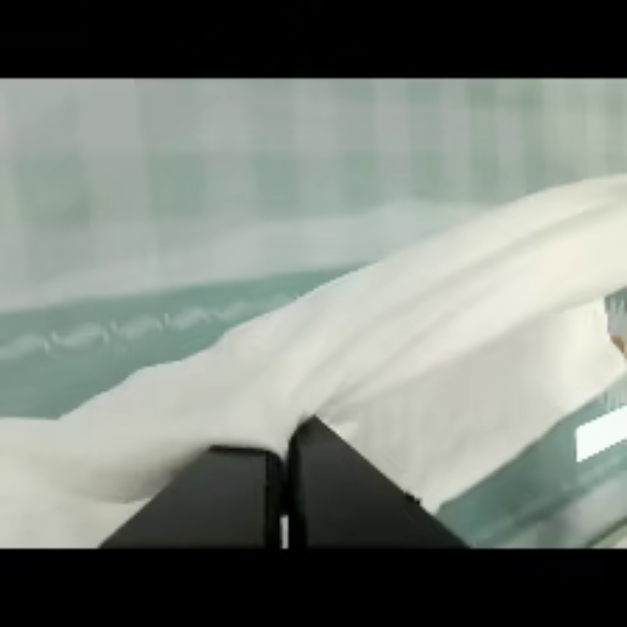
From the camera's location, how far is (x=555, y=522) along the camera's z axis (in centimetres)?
67.2

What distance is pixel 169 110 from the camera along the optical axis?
1.355 ft

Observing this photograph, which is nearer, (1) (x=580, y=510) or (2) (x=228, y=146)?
(2) (x=228, y=146)

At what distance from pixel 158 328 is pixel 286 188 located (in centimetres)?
13.7

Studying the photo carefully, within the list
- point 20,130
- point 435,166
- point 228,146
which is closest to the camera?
point 20,130

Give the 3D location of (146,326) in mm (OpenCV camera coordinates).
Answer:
(-88, 1, 408)

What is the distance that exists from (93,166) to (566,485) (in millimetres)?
554

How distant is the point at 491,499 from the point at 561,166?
332 millimetres

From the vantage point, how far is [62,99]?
0.38 m

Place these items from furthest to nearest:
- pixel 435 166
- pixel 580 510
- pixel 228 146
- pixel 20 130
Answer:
pixel 580 510, pixel 435 166, pixel 228 146, pixel 20 130

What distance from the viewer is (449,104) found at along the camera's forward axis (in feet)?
1.85

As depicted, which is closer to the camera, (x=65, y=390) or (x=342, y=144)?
(x=65, y=390)

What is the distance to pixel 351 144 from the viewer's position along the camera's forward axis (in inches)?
19.78

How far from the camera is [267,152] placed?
458 mm

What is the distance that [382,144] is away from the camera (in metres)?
0.52

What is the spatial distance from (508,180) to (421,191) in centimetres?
11.7

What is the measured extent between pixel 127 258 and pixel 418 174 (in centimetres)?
26.3

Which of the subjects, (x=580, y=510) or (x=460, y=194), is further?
(x=580, y=510)

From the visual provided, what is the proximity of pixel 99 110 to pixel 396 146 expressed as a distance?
0.24 meters

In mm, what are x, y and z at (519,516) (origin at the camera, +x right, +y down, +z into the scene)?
(214, 182, 634)

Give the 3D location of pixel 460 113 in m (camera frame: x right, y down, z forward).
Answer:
(0.144, -0.180, 0.574)

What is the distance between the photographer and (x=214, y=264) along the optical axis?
435 mm

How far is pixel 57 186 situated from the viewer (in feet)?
1.23
